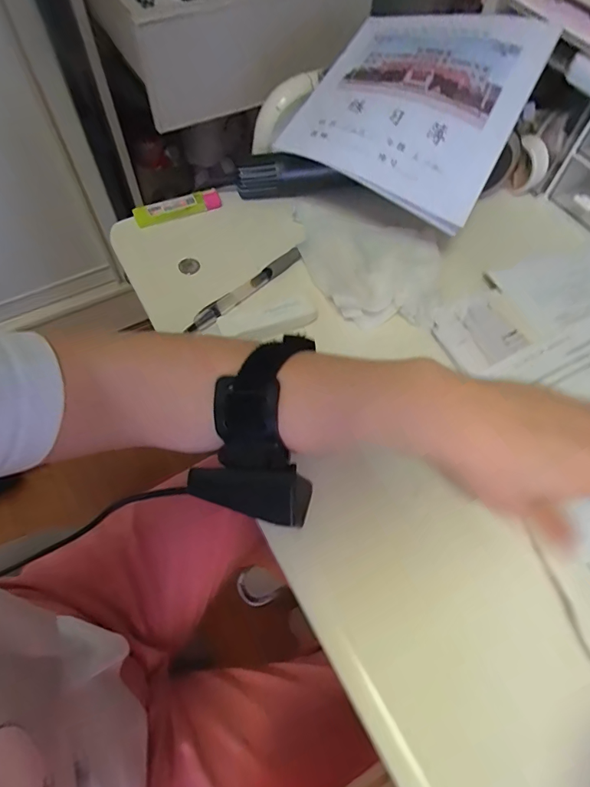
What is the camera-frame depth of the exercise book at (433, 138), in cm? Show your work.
Edge pixels: (539, 19), (433, 226)
Real span parallel to the image plane ≈ 19.4 cm
Apparent span = √((539 − 433)² + (226 − 19)²) = 233 px
Focal length ≈ 440 px
Distance = focal length × real span ÷ apparent span = 440 × 19.4 ÷ 233 = 36.6 cm
